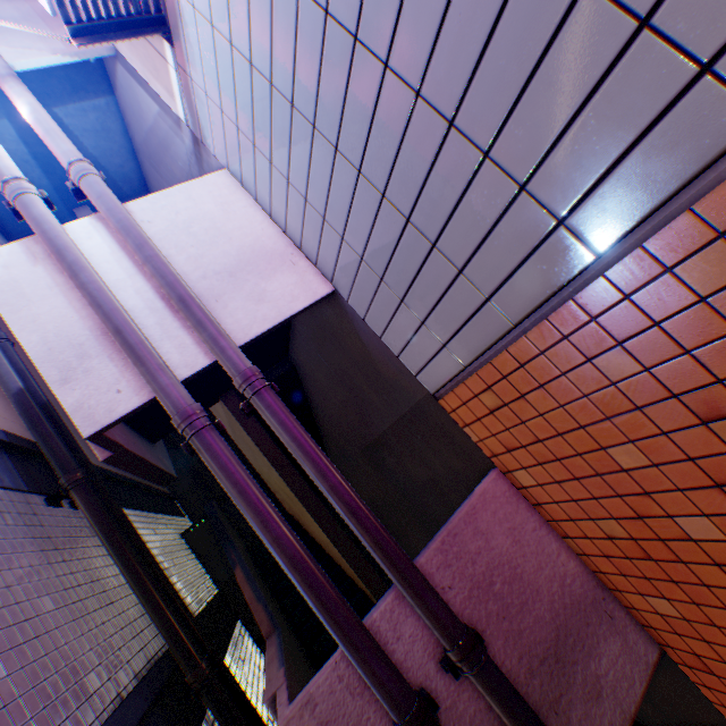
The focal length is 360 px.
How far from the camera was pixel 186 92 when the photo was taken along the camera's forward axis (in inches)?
161

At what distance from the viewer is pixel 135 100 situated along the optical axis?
5348 millimetres

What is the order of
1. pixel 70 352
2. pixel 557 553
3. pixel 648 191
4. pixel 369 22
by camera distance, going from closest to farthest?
pixel 648 191
pixel 369 22
pixel 70 352
pixel 557 553

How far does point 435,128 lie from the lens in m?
2.15

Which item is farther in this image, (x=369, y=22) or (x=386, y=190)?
(x=386, y=190)

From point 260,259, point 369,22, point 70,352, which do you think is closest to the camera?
point 369,22

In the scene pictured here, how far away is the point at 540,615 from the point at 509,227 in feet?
10.6

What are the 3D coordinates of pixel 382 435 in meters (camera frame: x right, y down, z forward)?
(0.30, 1.07, 5.40)

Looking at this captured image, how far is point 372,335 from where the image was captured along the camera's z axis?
4.01 m

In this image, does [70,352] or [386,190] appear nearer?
[386,190]

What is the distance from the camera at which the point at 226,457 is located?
2.69 m

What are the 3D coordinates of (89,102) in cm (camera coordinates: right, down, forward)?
(-427, -406, 566)

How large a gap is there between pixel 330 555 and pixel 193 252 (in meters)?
5.70

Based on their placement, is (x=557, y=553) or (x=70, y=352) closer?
(x=70, y=352)

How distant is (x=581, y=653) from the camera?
122 inches

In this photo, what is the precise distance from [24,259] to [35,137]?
3.75 m

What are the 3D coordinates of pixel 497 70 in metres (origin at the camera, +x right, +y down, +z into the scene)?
(0.65, -1.41, 1.75)

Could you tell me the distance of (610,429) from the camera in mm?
2395

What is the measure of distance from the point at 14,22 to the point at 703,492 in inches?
338

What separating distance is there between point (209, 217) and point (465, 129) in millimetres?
3101

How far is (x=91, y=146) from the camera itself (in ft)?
20.2

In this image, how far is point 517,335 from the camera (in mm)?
2562

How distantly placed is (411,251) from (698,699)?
4.76 metres
